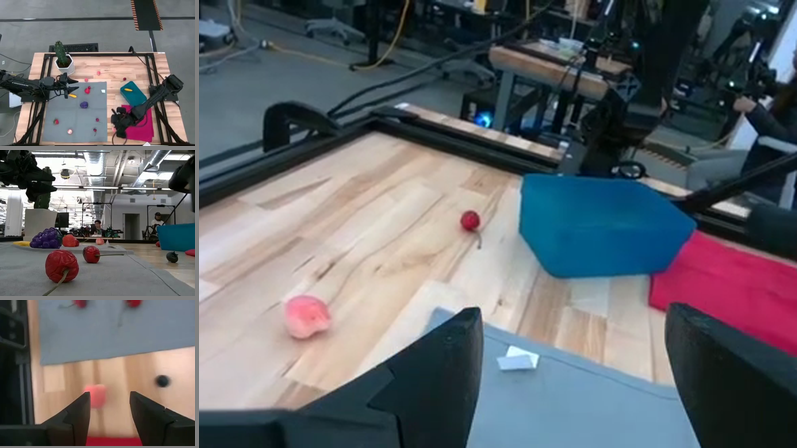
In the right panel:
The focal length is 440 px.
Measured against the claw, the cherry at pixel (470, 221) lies left.
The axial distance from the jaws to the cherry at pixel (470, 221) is 38.8 centimetres.
